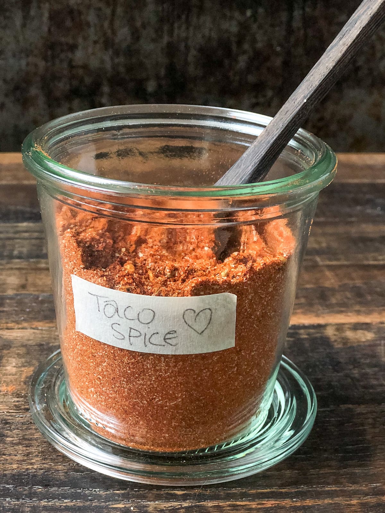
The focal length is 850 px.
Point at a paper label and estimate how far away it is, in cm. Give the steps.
Pixel: (154, 320)
Opposite edges: (76, 311), (235, 328)
Span in pixels = √((235 - 76)² + (328 - 311)²) = 160 px
True span ≈ 4.4 cm
Depth = focal length · true span / span in pixels = 850 · 4.4 / 160 = 23.4 cm
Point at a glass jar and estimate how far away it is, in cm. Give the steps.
Pixel: (171, 269)
Opposite edges: (164, 105), (182, 451)
Span in pixels = √((182 - 164)² + (451 - 105)²) = 346 px
True span ≈ 10.0 cm
Depth = focal length · true span / span in pixels = 850 · 10.0 / 346 = 24.6 cm
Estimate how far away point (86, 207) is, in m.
0.24
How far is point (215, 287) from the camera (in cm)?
23.4
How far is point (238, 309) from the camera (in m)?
0.24
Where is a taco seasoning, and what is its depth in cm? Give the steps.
Pixel: (173, 379)
Opposite edges: (159, 449), (186, 228)
Span in pixels = √((186 - 159)² + (449 - 228)²) = 223 px
True span ≈ 6.4 cm
Depth = focal length · true span / span in pixels = 850 · 6.4 / 223 = 24.4 cm
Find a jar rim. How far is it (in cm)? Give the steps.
Pixel: (134, 188)
Opposite edges: (21, 147), (335, 168)
Span in pixels = √((335 - 21)² + (168 - 147)²) = 315 px
True span ≈ 8.9 cm
Depth = focal length · true span / span in pixels = 850 · 8.9 / 315 = 24.0 cm
